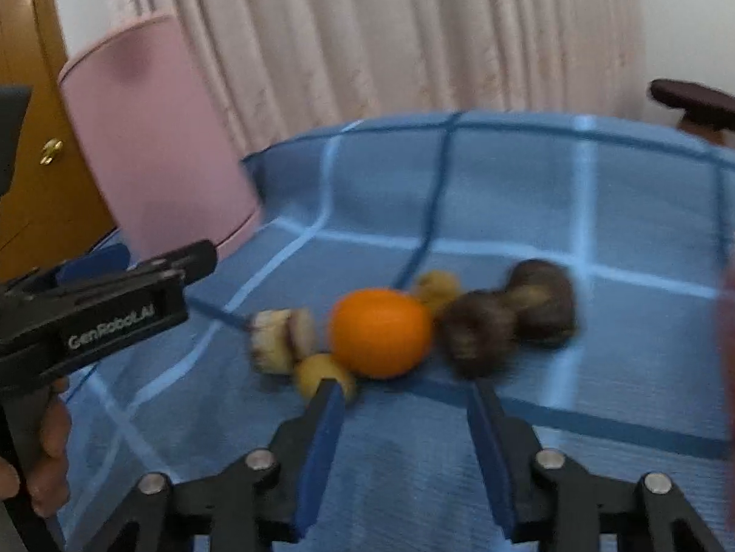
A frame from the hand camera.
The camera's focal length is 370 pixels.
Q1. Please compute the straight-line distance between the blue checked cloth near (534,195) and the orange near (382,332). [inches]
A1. 6.0 inches

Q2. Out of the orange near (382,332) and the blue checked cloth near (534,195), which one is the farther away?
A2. the blue checked cloth

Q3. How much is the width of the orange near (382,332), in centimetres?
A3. 4.6 centimetres

